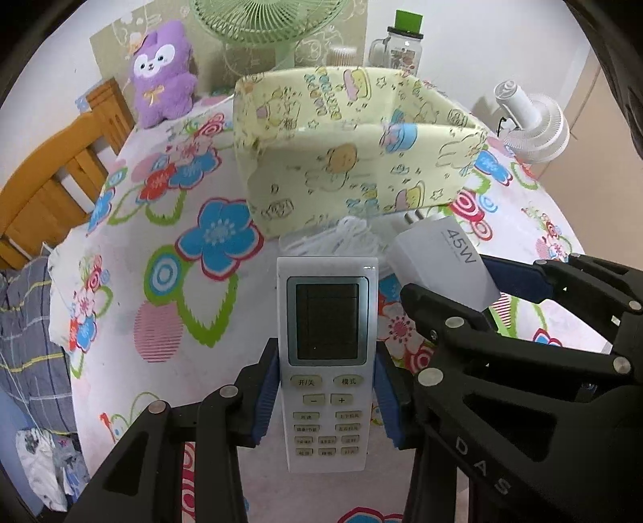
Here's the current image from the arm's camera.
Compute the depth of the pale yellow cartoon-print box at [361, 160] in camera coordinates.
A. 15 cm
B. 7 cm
A

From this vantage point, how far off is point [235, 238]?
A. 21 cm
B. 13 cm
A

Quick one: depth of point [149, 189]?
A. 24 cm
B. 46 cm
A

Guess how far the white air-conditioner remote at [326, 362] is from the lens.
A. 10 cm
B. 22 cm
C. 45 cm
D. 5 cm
A

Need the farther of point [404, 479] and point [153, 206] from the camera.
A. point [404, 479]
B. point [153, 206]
B

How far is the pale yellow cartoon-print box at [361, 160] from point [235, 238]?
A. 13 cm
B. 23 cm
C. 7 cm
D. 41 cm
A

